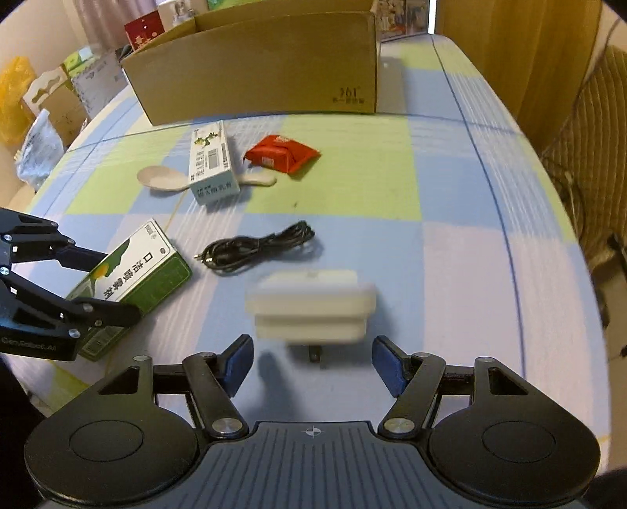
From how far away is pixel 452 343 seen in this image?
17.0 centimetres

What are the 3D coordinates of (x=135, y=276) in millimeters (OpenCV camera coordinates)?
(-126, 4, 182)

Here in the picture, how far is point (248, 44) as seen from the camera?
0.24 metres

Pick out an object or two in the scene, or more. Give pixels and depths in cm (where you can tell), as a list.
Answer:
- wicker chair [587,137]
- long open cardboard box [254,66]: 27.1 cm
- black cable [258,249]
- white square night light [312,304]
- white ointment box [211,165]: 23.2 cm
- round table [450,255]: 20.3 cm

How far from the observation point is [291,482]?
42mm

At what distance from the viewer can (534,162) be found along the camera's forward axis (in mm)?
251

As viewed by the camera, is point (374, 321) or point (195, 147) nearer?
point (374, 321)

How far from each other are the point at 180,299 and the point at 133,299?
0.04 m

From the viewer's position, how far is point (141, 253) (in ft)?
0.63

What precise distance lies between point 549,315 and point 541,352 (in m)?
0.03

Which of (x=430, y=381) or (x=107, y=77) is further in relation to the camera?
(x=107, y=77)

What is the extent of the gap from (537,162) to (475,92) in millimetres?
164

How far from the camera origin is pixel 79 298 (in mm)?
136

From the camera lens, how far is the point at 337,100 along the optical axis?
300mm

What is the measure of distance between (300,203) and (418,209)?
0.324 ft

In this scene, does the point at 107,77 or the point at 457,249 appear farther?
the point at 107,77

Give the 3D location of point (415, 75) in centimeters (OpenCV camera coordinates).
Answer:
(16.0, -30.5, 36.3)

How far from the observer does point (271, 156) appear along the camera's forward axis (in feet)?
0.85
